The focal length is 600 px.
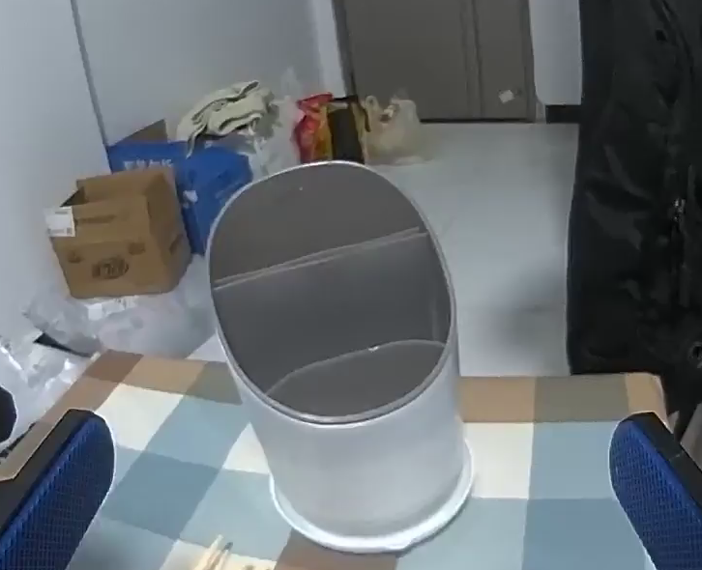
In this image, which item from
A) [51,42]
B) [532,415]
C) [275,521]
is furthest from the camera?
[51,42]

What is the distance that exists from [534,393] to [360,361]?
0.552 feet

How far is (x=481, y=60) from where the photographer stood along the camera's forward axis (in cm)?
232.6

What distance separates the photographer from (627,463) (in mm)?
99

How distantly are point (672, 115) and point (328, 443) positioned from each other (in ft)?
0.951

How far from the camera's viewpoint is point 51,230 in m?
1.136

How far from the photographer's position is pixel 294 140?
171.5 cm

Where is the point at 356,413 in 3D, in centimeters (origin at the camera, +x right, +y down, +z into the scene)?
(0.2, 5.5, 25.3)

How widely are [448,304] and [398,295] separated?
3.6cm

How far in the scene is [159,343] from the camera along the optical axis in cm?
112.6

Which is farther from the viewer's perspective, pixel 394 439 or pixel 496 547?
pixel 496 547

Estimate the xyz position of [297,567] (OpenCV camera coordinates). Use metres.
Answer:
(-0.028, 0.147, 0.284)

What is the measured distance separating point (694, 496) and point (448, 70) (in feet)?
8.342

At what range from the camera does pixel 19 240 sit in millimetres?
1141

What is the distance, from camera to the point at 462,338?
45.14 inches

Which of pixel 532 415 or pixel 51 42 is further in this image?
pixel 51 42

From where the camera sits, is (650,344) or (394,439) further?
(650,344)

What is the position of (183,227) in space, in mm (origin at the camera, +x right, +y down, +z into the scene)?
(-373, -124, 1280)

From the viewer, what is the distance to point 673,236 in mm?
374

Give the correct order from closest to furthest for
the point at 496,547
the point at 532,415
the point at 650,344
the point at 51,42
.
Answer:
1. the point at 496,547
2. the point at 532,415
3. the point at 650,344
4. the point at 51,42

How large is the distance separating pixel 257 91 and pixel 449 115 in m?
1.263

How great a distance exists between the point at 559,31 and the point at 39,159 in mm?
1959

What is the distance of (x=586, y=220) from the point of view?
17.33 inches
